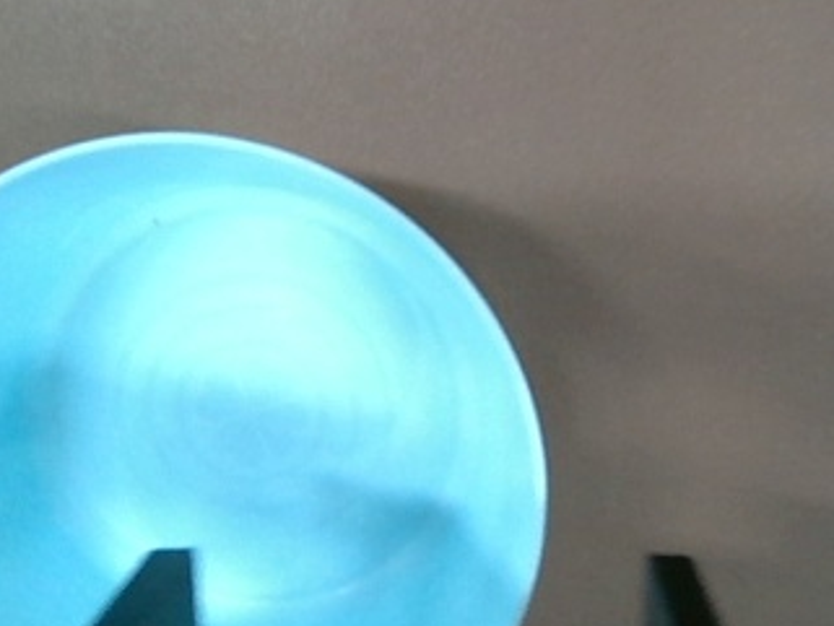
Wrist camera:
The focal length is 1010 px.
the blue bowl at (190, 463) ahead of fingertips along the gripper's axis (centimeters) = 4.6
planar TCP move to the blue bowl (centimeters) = 5.2 to the left, 0.6 up
